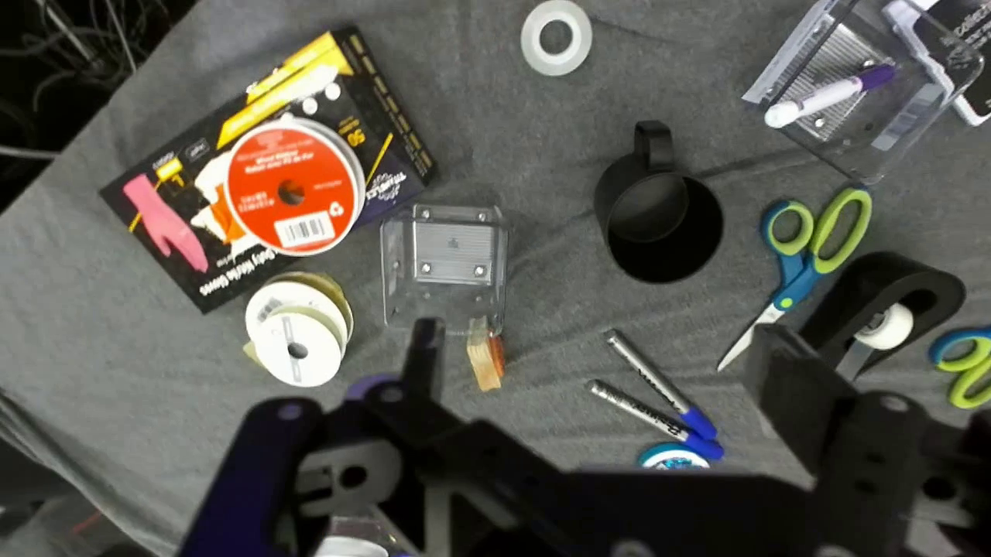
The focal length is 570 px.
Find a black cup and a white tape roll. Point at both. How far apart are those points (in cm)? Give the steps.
Black cup: pixel (659, 213), depth: about 48.4 cm
White tape roll: pixel (297, 349), depth: about 54.7 cm
Offset across the image: about 35.2 cm
Depth offset = 54.7 - 48.4 = 6.3 cm
Straight-line distance = sqrt(offset across the image^2 + depth offset^2) = sqrt(35.2^2 + 6.3^2) = 35.8 cm
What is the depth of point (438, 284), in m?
0.553
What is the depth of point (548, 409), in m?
0.614
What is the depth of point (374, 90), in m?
0.441
